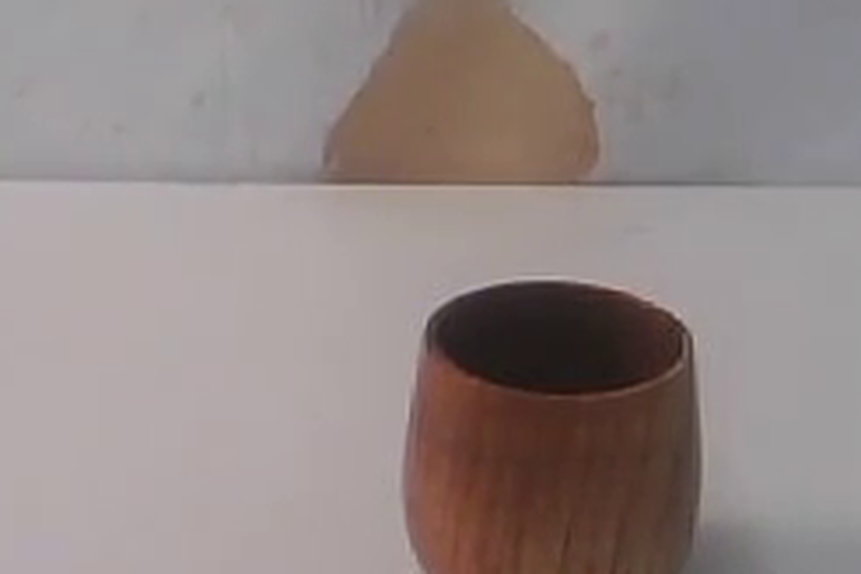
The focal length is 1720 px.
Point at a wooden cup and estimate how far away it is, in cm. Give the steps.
Position in the image: (551, 481)
Edge pixels: (407, 462), (698, 462)
Size in pixels = 698 − 407 = 291 px
Physical size ≈ 7.1 cm
Depth = focal length × physical size / size in pixels = 1720 × 7.1 / 291 = 42.0 cm
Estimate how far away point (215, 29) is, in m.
0.711
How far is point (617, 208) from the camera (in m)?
0.711
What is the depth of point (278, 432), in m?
0.555
